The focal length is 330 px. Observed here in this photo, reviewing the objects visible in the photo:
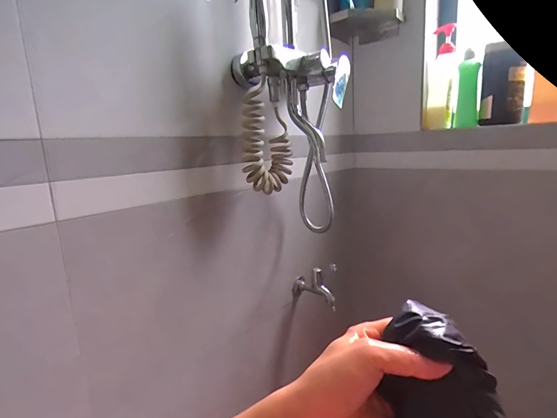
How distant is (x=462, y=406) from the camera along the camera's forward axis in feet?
0.80

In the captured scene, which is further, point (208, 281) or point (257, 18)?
point (208, 281)

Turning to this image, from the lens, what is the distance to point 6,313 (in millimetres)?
381

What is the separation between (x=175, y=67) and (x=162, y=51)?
5.8 cm

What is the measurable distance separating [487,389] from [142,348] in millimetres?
460

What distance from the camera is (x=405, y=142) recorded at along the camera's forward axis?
89.0 cm

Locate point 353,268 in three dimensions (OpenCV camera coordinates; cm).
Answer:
(22.4, 17.7, 97.7)

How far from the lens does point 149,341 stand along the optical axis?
0.51 meters

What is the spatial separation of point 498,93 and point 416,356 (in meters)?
0.75

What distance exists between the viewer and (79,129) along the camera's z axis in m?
0.38

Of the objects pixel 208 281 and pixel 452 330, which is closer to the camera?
pixel 452 330

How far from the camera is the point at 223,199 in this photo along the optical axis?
608 mm

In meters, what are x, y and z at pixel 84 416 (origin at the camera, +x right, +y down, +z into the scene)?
(-0.287, 0.307, 0.483)

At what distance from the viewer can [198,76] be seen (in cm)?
50.6

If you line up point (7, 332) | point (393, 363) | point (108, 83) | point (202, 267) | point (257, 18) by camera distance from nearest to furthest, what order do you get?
point (393, 363), point (108, 83), point (7, 332), point (257, 18), point (202, 267)

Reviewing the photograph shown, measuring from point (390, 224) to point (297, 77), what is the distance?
0.52 metres

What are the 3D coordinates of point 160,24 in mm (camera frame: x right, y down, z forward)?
(-113, -177, 313)

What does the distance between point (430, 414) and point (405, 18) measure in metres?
0.86

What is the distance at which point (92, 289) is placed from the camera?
17.05 inches

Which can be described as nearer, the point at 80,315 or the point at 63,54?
the point at 63,54

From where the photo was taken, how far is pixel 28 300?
15.29 inches

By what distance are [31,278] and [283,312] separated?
0.52m

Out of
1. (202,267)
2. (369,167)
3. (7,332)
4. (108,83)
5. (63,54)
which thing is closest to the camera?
(63,54)
